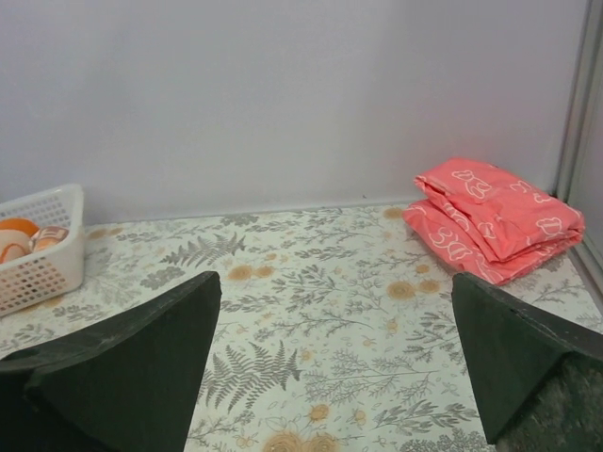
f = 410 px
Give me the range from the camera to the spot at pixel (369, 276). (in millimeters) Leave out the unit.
610
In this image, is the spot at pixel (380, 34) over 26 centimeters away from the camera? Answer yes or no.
Yes
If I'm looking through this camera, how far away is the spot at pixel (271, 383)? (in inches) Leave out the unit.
19.2
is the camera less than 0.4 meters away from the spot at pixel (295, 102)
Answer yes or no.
No
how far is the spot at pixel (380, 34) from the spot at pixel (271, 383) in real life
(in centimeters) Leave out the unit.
52.9
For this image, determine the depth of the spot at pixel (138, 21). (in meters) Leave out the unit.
0.681
